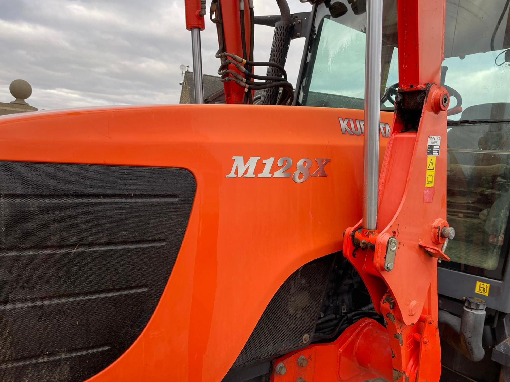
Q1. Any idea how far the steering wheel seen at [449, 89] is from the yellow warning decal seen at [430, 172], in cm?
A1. 58.6

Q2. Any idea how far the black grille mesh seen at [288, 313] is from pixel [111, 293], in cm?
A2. 69.1

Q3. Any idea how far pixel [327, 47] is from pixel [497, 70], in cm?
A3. 88.9

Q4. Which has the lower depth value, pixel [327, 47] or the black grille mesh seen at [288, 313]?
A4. black grille mesh seen at [288, 313]

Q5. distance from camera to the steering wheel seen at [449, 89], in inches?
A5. 98.3

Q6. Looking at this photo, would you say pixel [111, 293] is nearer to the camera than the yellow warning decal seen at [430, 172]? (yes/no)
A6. yes

